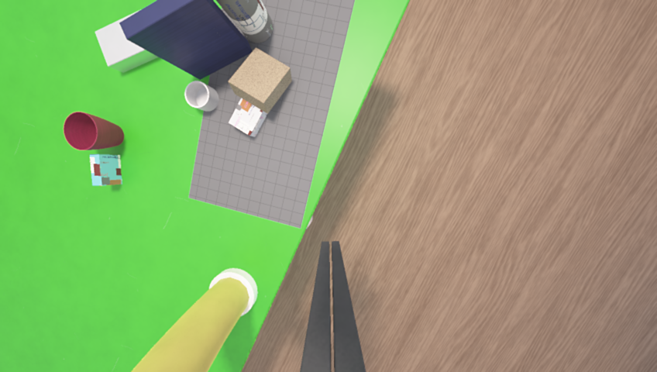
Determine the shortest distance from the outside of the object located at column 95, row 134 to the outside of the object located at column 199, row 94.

15 centimeters

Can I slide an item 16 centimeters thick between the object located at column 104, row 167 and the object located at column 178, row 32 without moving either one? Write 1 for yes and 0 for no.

1

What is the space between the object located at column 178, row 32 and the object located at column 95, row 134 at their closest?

18 centimeters

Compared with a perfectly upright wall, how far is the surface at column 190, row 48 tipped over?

0 degrees

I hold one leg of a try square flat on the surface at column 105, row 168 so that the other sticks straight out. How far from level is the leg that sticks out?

0 degrees

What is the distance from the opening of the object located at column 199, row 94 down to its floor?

3 centimeters

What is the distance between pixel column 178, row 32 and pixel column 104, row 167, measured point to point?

30 centimeters

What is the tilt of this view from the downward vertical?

8 degrees

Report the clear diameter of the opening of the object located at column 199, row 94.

4 centimeters

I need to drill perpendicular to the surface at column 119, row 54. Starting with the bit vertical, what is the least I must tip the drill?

0 degrees

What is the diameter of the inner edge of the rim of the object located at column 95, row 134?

6 centimeters

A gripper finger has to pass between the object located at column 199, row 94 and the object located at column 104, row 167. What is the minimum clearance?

19 centimeters

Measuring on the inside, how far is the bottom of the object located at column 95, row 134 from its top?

5 centimeters

